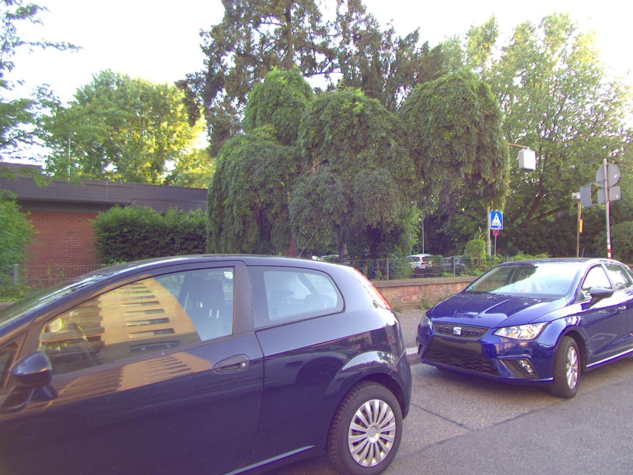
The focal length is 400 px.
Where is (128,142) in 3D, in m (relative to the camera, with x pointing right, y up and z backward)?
(-21.14, 10.25, -44.60)

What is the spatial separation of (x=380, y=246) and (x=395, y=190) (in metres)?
2.68

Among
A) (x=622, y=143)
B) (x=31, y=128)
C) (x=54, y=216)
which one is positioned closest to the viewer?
(x=31, y=128)

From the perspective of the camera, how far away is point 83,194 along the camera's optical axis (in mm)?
14409

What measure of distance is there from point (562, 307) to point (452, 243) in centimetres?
3889

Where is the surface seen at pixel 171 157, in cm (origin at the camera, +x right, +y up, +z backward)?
(-1611, 862, -4425)

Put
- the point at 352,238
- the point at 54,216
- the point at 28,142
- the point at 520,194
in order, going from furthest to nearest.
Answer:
1. the point at 520,194
2. the point at 54,216
3. the point at 352,238
4. the point at 28,142

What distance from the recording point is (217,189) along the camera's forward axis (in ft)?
35.1

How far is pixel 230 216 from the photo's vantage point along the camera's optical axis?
33.6ft

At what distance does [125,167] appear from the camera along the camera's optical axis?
3997 cm

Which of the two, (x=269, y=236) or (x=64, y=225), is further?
(x=64, y=225)

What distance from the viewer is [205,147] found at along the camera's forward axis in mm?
15877

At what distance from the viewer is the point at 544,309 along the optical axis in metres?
4.16

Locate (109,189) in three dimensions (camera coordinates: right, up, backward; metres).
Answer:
(-7.76, 1.73, -14.87)

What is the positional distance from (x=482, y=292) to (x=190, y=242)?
451 inches

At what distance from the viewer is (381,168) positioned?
9087 millimetres

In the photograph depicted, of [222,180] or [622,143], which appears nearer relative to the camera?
[222,180]

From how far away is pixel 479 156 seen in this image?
356 inches

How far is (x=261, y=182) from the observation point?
9846 mm

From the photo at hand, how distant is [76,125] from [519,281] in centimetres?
1007

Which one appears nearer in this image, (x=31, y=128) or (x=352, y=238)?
(x=31, y=128)

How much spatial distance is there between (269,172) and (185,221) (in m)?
5.84

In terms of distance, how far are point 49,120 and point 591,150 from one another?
29811 mm
